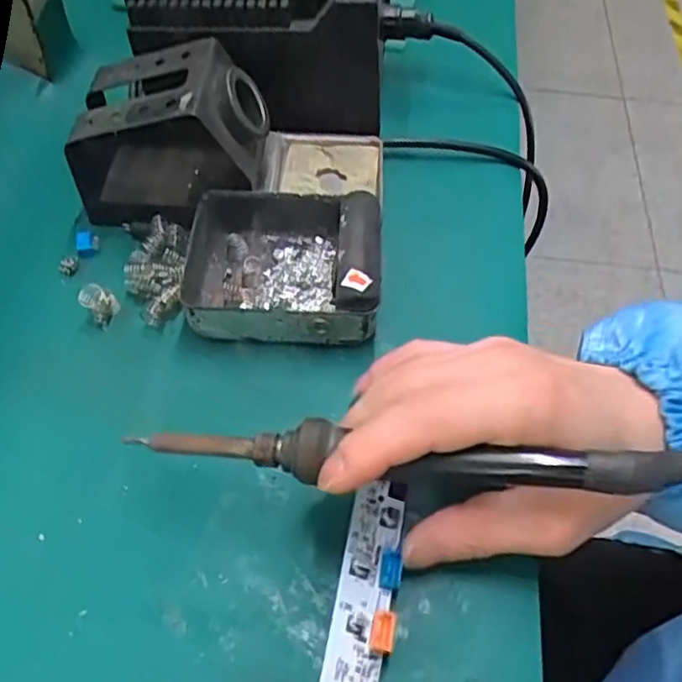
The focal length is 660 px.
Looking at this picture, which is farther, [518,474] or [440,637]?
[440,637]

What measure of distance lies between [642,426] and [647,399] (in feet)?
0.063

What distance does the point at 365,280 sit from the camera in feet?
0.982

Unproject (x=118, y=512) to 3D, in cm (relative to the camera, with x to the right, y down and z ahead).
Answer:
(-9.0, 7.0, 26.9)

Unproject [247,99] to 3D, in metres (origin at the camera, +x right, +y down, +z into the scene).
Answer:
(-0.050, -0.128, 0.352)

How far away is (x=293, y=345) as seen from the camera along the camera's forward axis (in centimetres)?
32.0

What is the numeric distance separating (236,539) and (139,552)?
3.9 cm

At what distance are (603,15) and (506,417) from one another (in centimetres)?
192.7

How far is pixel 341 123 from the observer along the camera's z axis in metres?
0.392

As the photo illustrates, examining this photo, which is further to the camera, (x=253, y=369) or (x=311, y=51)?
(x=311, y=51)

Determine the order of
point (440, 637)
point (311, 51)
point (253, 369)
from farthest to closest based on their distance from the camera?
point (311, 51)
point (253, 369)
point (440, 637)

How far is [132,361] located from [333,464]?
0.440ft

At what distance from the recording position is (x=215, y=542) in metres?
0.263

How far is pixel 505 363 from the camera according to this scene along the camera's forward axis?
0.241 meters

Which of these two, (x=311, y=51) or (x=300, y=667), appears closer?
(x=300, y=667)

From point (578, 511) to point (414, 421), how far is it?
72 millimetres

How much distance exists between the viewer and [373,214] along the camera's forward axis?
1.076 ft

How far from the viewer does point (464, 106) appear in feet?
1.513

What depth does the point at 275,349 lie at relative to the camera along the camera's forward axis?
319mm

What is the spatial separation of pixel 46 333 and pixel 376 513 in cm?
18.8

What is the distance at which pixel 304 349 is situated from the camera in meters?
0.320

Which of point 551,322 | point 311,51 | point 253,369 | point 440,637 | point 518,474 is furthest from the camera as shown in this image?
point 551,322

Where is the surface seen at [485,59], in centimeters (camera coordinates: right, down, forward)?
(9.5, -18.4, 43.5)
